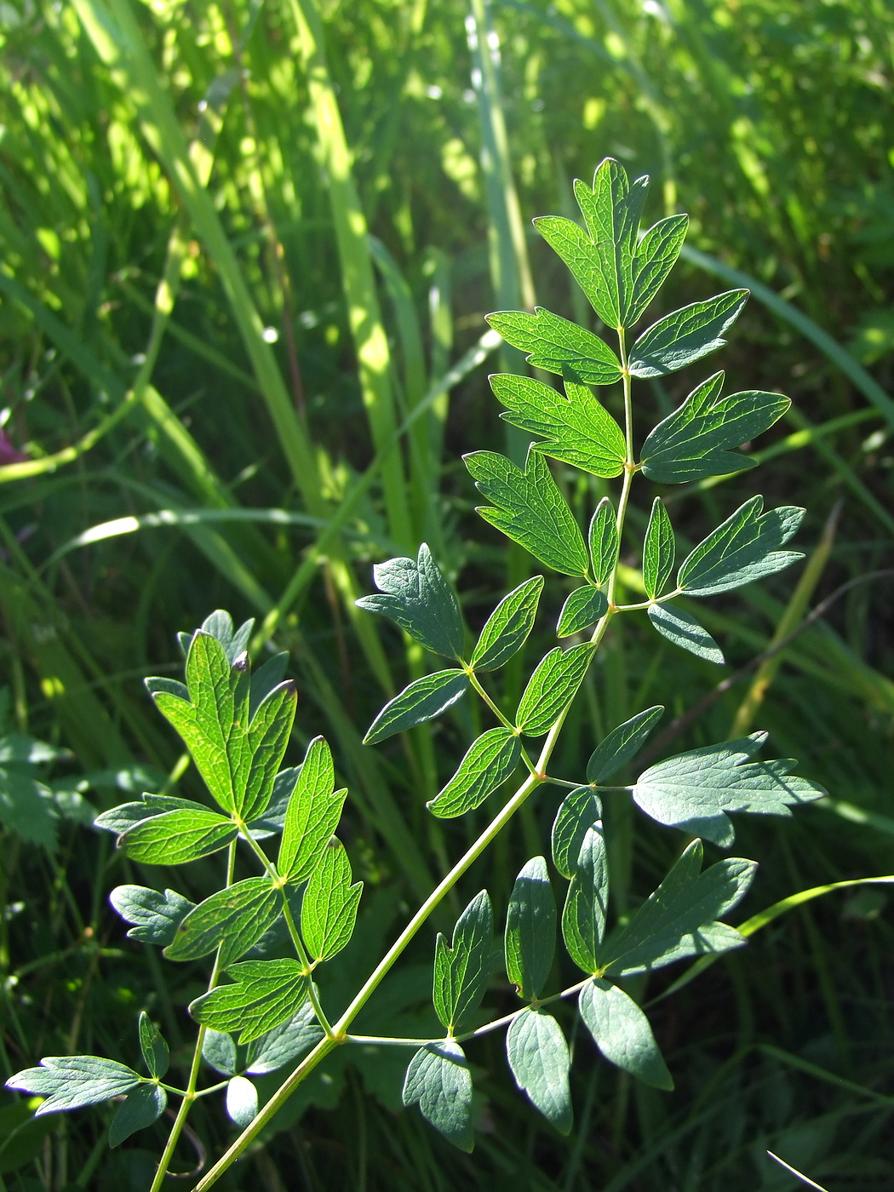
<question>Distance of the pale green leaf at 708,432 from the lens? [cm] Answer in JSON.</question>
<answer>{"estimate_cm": 28.4}</answer>
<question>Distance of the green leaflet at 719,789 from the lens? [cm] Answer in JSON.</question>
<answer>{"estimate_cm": 26.3}</answer>
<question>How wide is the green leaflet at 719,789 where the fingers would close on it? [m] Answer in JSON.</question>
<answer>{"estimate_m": 0.018}</answer>
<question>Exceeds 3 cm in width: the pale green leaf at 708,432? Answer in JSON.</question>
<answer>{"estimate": false}</answer>
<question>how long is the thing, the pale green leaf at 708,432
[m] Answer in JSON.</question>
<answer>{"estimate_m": 0.031}</answer>
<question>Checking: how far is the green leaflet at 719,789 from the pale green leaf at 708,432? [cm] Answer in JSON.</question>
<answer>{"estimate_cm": 7.1}</answer>
